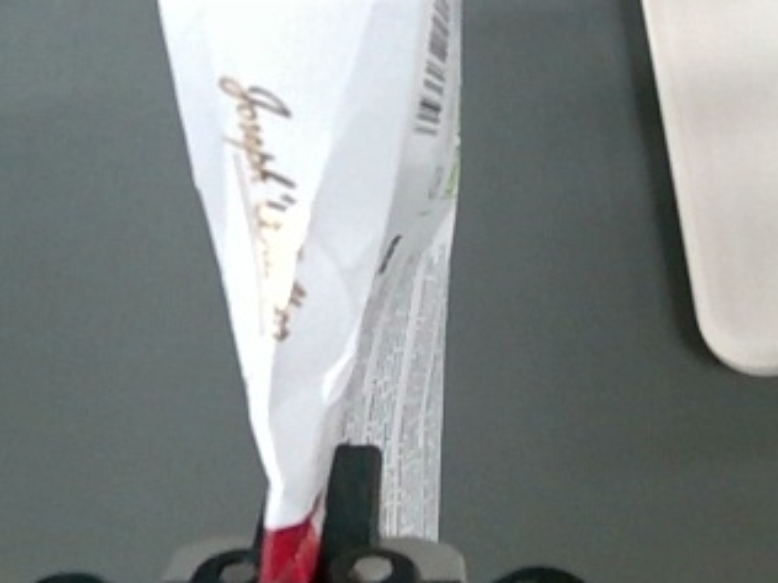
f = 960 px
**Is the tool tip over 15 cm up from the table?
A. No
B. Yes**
B

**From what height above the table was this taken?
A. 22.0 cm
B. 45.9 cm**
B

